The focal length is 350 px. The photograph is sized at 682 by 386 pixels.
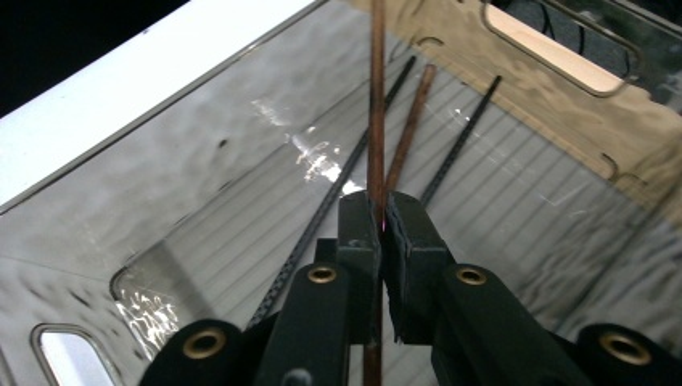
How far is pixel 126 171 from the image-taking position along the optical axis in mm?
150

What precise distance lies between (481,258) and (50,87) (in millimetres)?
312

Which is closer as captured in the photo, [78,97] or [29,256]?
[29,256]

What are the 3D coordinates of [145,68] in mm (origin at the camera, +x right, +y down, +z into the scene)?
(-141, -90, 251)

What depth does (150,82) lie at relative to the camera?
0.24 metres

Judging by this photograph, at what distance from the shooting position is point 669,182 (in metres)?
0.18

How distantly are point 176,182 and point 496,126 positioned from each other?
0.605 ft

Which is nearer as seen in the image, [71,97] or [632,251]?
[632,251]

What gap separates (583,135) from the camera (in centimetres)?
20.1

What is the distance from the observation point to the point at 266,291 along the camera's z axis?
18.0 centimetres

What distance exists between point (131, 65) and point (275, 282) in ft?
0.65

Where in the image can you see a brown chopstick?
(375,97)

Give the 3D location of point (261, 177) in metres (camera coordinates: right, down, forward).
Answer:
(-0.047, -0.009, 0.206)

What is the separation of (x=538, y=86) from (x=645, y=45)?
5.6cm

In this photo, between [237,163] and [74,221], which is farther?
[237,163]

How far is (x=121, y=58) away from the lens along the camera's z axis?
0.26 metres

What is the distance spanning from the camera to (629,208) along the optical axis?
7.34 inches

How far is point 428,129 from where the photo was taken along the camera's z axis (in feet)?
0.70
